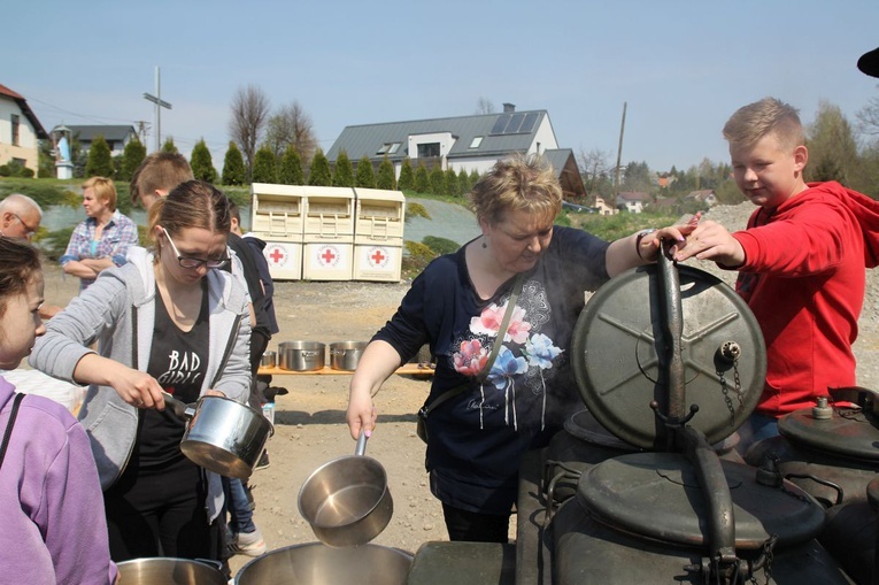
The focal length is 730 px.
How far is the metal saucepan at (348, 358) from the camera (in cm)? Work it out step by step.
Edges: (328, 346), (366, 346)
True size ≈ 35.9 cm
Size in the image = 366 − 328 = 38 px
Depth = focal length × true size / size in the image = 730 × 35.9 / 38 = 689.7 cm
